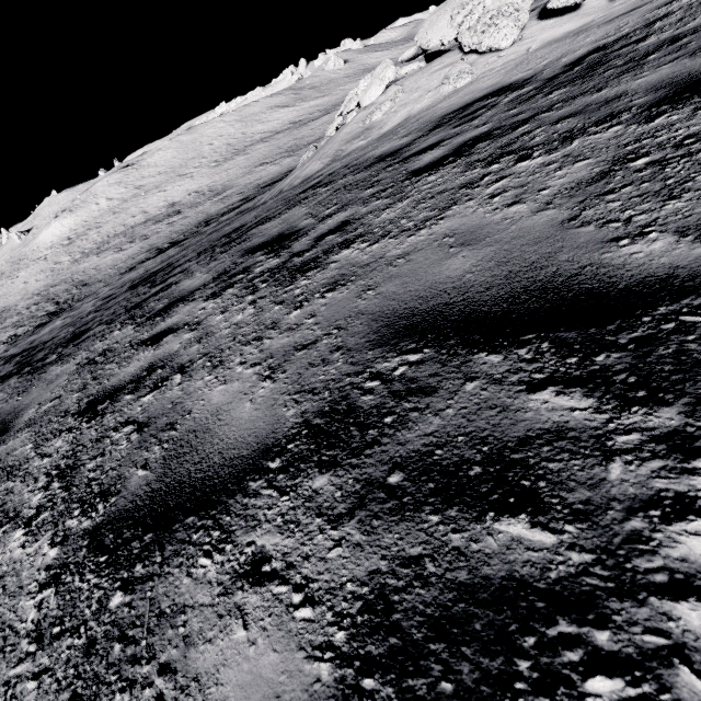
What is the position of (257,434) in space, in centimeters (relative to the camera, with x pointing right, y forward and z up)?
(-44, 165, -40)

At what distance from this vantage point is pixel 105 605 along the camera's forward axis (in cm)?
128

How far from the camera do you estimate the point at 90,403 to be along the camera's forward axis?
3.31 metres

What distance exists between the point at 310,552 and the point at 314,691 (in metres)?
0.31

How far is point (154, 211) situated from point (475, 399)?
5598 centimetres

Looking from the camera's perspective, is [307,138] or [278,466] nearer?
[278,466]

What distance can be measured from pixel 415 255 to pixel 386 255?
1.02ft

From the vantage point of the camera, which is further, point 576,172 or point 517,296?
point 576,172

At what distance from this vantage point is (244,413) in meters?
1.85

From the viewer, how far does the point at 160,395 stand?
2611 millimetres

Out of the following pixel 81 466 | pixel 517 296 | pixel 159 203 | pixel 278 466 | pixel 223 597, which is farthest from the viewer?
pixel 159 203

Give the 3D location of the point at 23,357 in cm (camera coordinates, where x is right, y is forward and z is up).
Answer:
(-947, 1015, -21)

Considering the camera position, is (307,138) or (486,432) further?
(307,138)

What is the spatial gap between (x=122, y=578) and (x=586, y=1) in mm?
11224

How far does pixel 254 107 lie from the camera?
68312 millimetres

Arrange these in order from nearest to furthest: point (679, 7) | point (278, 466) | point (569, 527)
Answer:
point (569, 527) → point (278, 466) → point (679, 7)

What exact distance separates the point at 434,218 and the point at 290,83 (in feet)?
320

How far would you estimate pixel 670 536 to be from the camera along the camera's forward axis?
700 mm

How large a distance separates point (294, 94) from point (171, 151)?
2614 centimetres

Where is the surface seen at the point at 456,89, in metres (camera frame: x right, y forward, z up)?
(2.21, 7.34, 5.47)

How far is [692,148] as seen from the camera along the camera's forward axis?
5.80 ft

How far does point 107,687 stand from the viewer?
1.03 meters

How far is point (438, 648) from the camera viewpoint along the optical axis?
2.44 feet
